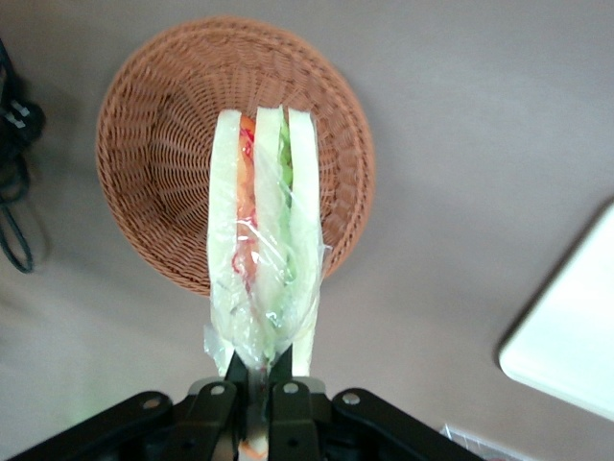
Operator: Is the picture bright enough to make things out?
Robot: Yes, the lighting is bright enough to see the main objects clearly.
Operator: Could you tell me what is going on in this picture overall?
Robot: A black gripper is holding a plastic-wrapped sandwich with white bread and red and green filling above a round brown wicker basket. The basket sits on a plain grey surface. A black object with a cable is at the left edge, and part of a white, flat-looking object is at the right.
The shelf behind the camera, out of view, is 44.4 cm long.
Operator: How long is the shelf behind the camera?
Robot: The shelf behind the camera is 44.4 cm long.
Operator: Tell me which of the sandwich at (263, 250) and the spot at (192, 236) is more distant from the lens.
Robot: the spot at (192, 236)
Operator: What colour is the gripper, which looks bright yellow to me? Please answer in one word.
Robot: Black
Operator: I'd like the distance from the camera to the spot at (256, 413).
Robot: approximately 5.2 inches
